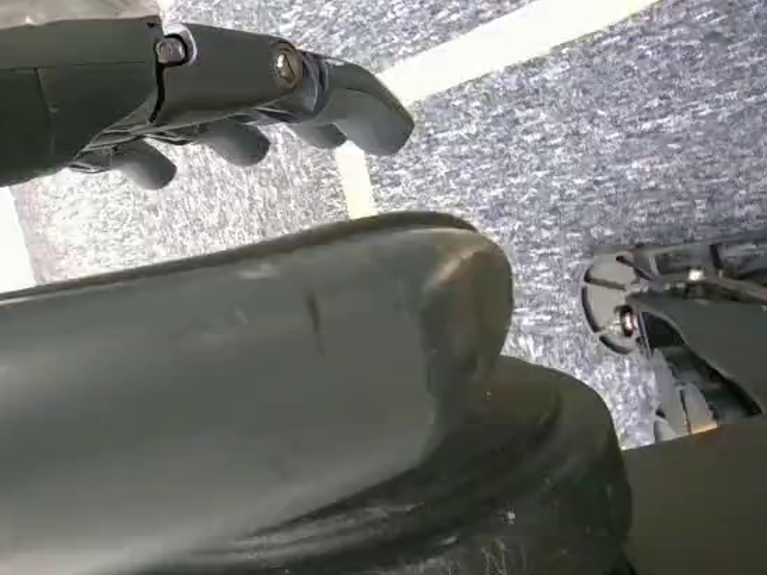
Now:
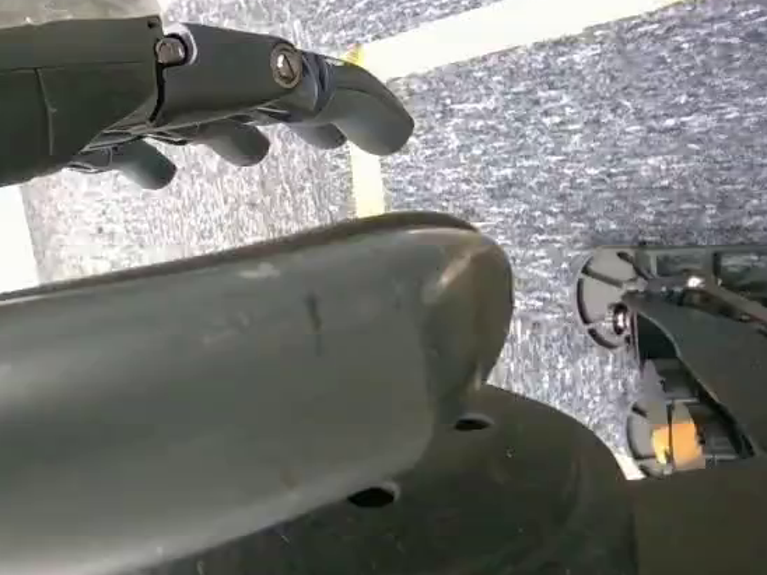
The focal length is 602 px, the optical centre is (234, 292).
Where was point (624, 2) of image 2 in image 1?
[585, 19]
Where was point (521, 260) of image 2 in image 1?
[523, 276]
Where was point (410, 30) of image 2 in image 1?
[387, 69]
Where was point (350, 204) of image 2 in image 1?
hidden
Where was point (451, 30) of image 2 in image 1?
[425, 64]
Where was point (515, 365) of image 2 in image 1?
hidden
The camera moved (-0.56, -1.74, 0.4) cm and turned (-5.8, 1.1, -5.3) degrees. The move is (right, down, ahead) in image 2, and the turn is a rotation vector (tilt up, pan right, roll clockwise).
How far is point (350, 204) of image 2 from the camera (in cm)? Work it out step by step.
In image 1: hidden, so can't triangulate
Depth: about 66.6 cm
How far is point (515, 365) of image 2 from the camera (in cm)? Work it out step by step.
In image 1: hidden, so can't triangulate
Depth: about 59.4 cm
